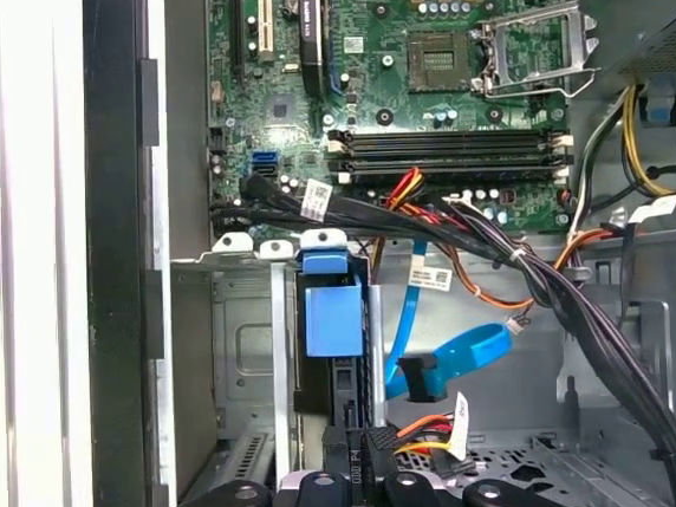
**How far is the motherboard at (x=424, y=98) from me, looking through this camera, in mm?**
326 millimeters

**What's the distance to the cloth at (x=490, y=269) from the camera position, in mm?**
not in frame

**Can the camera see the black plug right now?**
yep

